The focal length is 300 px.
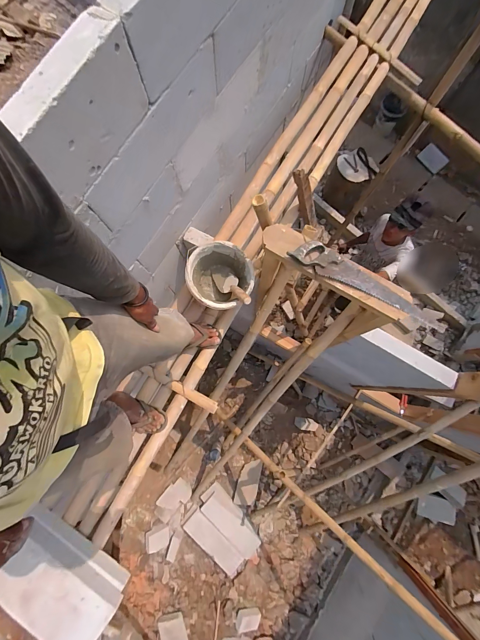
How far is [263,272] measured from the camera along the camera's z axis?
1.33 meters

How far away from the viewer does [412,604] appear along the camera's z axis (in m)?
1.52

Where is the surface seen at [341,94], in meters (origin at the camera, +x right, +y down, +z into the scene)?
(0.532, -1.183, 1.549)

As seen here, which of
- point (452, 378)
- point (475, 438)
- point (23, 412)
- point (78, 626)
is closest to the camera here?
point (23, 412)

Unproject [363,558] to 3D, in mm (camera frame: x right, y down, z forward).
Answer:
(709, 1371, 1701)

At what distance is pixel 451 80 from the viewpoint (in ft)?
5.07

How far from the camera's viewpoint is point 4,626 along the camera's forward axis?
102.9cm

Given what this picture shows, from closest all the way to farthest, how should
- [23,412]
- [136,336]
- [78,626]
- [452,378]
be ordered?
[23,412] → [136,336] → [78,626] → [452,378]

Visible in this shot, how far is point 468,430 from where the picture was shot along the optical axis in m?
1.86

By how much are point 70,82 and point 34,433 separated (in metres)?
0.66

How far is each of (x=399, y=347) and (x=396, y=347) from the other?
11mm

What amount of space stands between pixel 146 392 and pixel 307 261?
32.91 inches

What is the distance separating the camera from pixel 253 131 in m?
1.53

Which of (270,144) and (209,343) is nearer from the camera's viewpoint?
(209,343)

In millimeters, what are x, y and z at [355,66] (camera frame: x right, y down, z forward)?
(620, -1366, 1591)

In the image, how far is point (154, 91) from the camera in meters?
0.79

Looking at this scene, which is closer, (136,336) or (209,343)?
(136,336)

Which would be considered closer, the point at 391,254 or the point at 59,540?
the point at 59,540

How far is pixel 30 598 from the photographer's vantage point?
1.01m

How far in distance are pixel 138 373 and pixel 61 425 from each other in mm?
881

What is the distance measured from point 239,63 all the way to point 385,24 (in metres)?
1.27

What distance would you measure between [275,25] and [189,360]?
1345mm

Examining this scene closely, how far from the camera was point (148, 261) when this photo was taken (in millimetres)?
1262
